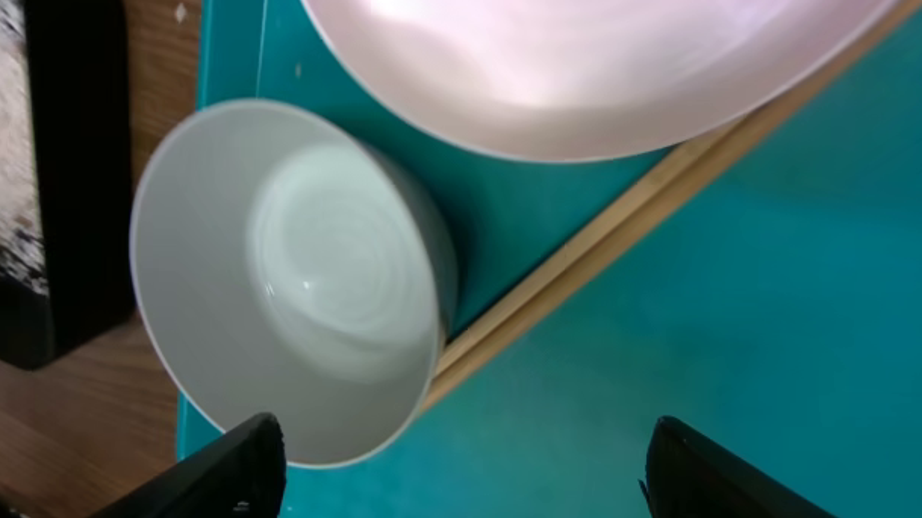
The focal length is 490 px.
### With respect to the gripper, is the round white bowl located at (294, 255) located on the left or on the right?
Left, that's it.

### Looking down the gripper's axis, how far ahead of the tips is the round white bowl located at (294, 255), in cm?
About 11 cm.

